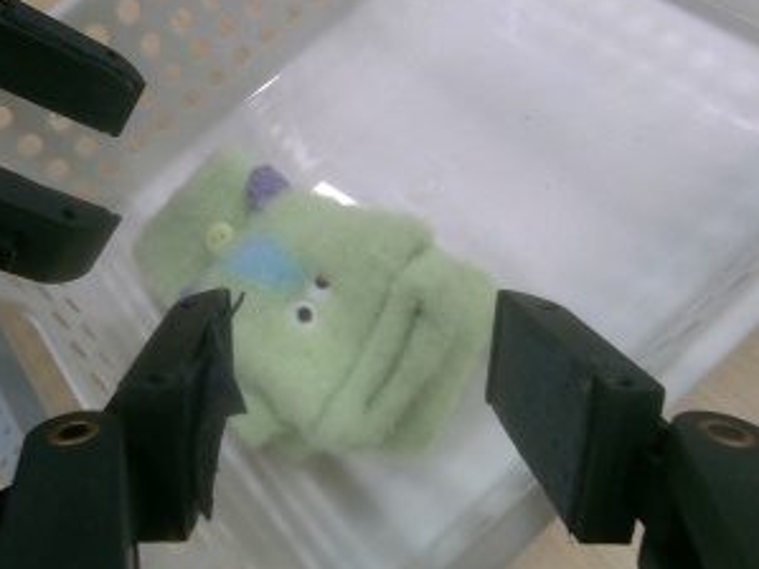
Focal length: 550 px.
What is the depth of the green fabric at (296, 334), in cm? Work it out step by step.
Actual size ≈ 7.9 cm
Opposite edges: (256, 445), (343, 206)
Size in the image = sqrt((343 - 256)^2 + (445 - 206)^2) = 254 px
Depth = focal length * actual size / size in the image = 550 * 7.9 / 254 = 17.1 cm
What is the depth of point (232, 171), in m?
0.19
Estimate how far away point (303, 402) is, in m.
0.16
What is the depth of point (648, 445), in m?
0.07
